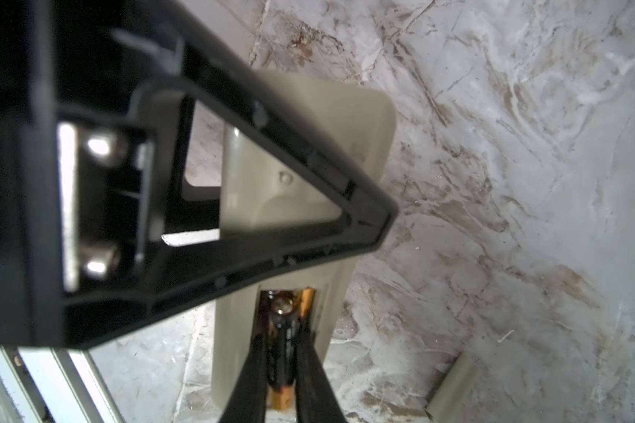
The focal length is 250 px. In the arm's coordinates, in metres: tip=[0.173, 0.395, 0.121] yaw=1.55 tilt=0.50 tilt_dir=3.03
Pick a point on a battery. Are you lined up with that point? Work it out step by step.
Battery: pixel (282, 354)
Spot straight below the gripper: (278, 346)
Gap right in the picture ≈ 0.001 m
Gap up in the picture ≈ 0.003 m
Picture right, in the arm's axes = (cos(yaw), sin(yaw)) = (cos(1.55), sin(1.55)) = (0.021, 1.000)
Picture up, in the arm's axes = (-sin(yaw), cos(yaw)) = (-1.000, 0.021)
Move = gap right × picture right + gap up × picture up = 0.001 × (0.021, 1.000) + 0.003 × (-1.000, 0.021) = (-0.003, 0.001) m
Goal = tip + move = (0.173, 0.395) + (-0.003, 0.001) = (0.170, 0.396) m
Length of the move = √((-0.003)² + 0.001²) = 0.003 m
Lined up (within 0.02 m)? 0.003 < 0.02, so yes
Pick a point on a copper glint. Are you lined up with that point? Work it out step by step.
Copper glint: pixel (306, 298)
Spot straight below the gripper: (278, 346)
Gap right in the picture ≈ 0.010 m
Gap up in the picture ≈ 0.020 m
Picture right, in the arm's axes = (cos(yaw), sin(yaw)) = (cos(1.55), sin(1.55)) = (0.021, 1.000)
Picture up, in the arm's axes = (-sin(yaw), cos(yaw)) = (-1.000, 0.021)
Move = gap right × picture right + gap up × picture up = 0.010 × (0.021, 1.000) + 0.020 × (-1.000, 0.021) = (-0.020, 0.010) m
Goal = tip + move = (0.173, 0.395) + (-0.020, 0.010) = (0.153, 0.405) m
Length of the move = √((-0.020)² + 0.010²) = 0.022 m
Lined up (within 0.02 m)? 0.022 ≥ 0.02, so no
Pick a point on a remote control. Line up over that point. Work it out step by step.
Remote control: pixel (354, 112)
Spot straight below the gripper: (278, 346)
Gap right in the picture ≈ 0.019 m
Gap up in the picture ≈ 0.071 m
Picture right, in the arm's axes = (cos(yaw), sin(yaw)) = (cos(1.55), sin(1.55)) = (0.021, 1.000)
Picture up, in the arm's axes = (-sin(yaw), cos(yaw)) = (-1.000, 0.021)
Move = gap right × picture right + gap up × picture up = 0.019 × (0.021, 1.000) + 0.071 × (-1.000, 0.021) = (-0.071, 0.020) m
Goal = tip + move = (0.173, 0.395) + (-0.071, 0.020) = (0.102, 0.415) m
Length of the move = √((-0.071)² + 0.020²) = 0.074 m
Lined up before the move (within 0.02 m)? 0.074 ≥ 0.02, so no
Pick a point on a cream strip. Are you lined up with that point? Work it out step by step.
Cream strip: pixel (449, 389)
Spot straight below the gripper: (278, 346)
Gap right in the picture ≈ 0.147 m
Gap up in the picture ≈ -0.091 m
Picture right, in the arm's axes = (cos(yaw), sin(yaw)) = (cos(1.55), sin(1.55)) = (0.021, 1.000)
Picture up, in the arm's axes = (-sin(yaw), cos(yaw)) = (-1.000, 0.021)
Move = gap right × picture right + gap up × picture up = 0.147 × (0.021, 1.000) + (-0.091) × (-1.000, 0.021) = (0.094, 0.145) m
Goal = tip + move = (0.173, 0.395) + (0.094, 0.145) = (0.267, 0.540) m
Length of the move = √(0.094² + 0.145²) = 0.173 m
Lined up (within 0.02 m)? 0.173 ≥ 0.02, so no
